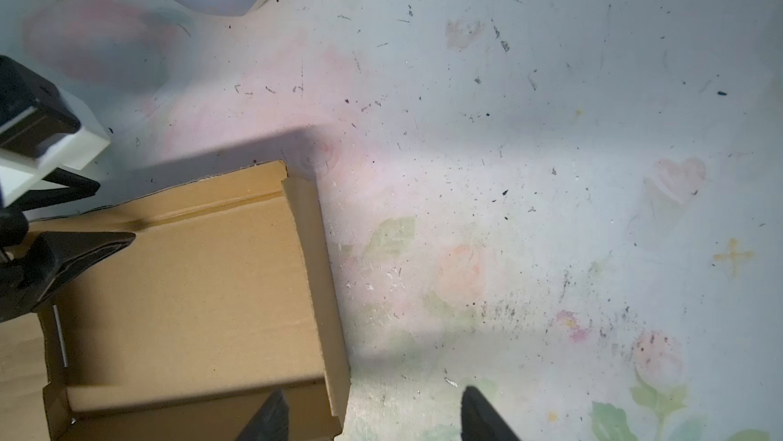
Determine whether the box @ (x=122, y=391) is within 0.1 metres of the end-effector fingertips. (Y/N)
N
